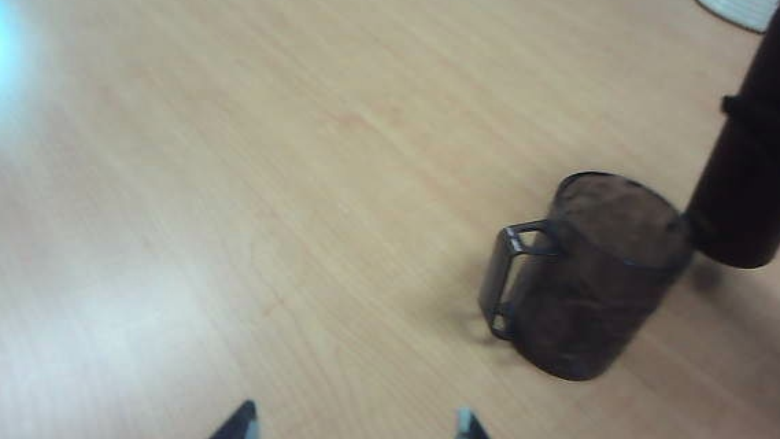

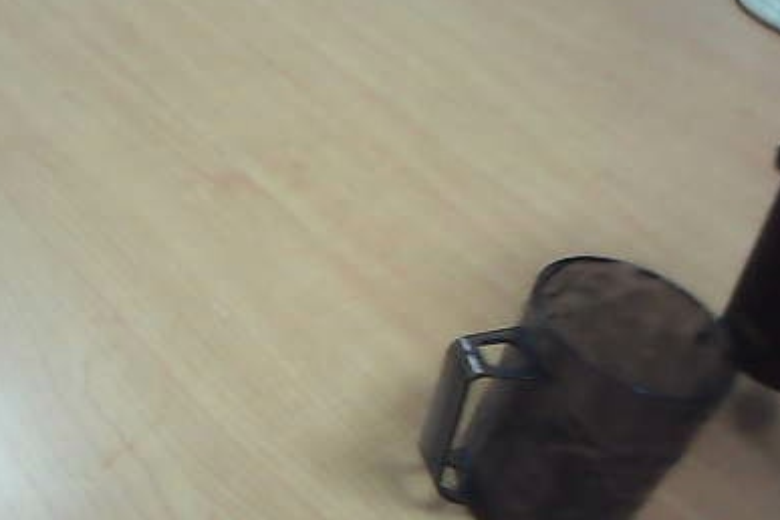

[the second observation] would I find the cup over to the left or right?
Right
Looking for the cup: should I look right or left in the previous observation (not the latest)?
Right
